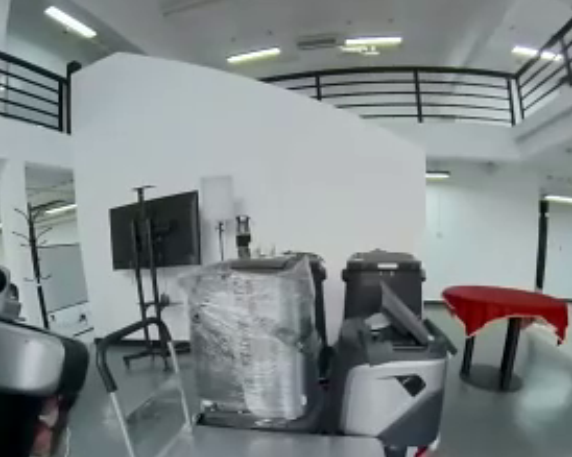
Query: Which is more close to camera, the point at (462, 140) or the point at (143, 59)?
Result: It's the point at (143, 59).
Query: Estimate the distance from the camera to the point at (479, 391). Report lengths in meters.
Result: It's 2.10m away.
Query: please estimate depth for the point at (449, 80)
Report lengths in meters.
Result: It's about 4.67m away.
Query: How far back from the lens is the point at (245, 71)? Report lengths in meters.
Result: The depth is 7.84m.
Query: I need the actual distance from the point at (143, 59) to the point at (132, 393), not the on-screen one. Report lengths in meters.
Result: Around 3.67m.
